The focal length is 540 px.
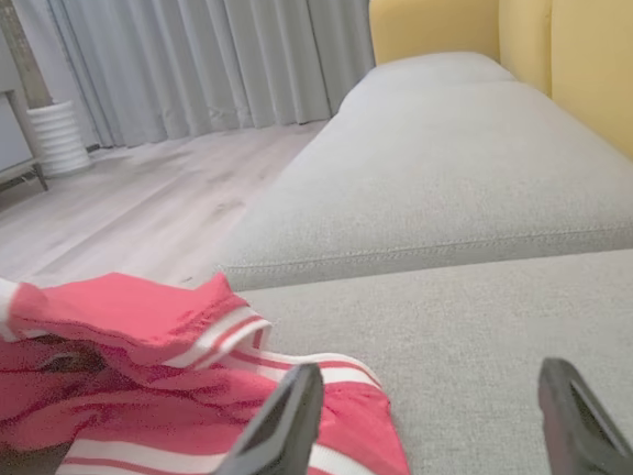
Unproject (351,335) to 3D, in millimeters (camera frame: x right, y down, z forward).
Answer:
(20, 58, 322)

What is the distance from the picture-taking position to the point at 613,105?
87.6cm

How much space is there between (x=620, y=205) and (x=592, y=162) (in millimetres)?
132

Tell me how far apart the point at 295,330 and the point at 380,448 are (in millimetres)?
149

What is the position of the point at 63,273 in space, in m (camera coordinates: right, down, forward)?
(-0.760, 0.120, 1.822)

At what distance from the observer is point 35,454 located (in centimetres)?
27.3

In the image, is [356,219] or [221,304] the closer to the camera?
[221,304]

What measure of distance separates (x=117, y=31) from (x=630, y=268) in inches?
157.24

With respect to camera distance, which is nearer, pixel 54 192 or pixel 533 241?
pixel 533 241

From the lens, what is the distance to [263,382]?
23.7 cm

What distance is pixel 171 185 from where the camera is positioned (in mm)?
2720

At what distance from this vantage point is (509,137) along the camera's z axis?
0.800 meters

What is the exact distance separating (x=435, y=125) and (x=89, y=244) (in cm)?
147.4

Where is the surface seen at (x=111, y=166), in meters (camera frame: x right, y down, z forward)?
(-1.156, -0.384, 3.511)

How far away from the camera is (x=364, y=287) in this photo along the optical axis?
15.92 inches

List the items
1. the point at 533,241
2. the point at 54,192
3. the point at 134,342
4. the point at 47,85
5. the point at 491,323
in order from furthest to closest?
1. the point at 47,85
2. the point at 54,192
3. the point at 533,241
4. the point at 491,323
5. the point at 134,342

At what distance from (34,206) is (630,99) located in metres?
2.717

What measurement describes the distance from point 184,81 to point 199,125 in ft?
0.904

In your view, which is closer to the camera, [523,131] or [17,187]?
[523,131]

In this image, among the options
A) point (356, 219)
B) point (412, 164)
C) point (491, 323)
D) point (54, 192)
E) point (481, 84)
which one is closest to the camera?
point (491, 323)

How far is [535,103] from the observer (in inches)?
41.64

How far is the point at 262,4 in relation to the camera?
12.007 feet

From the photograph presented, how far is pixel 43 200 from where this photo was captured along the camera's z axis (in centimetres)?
292.3
